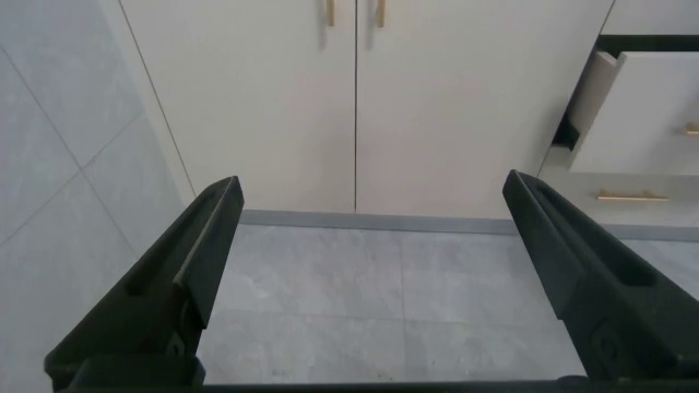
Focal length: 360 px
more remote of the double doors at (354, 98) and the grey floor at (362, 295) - The grey floor
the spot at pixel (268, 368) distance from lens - 747 millimetres
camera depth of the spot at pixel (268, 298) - 879 millimetres
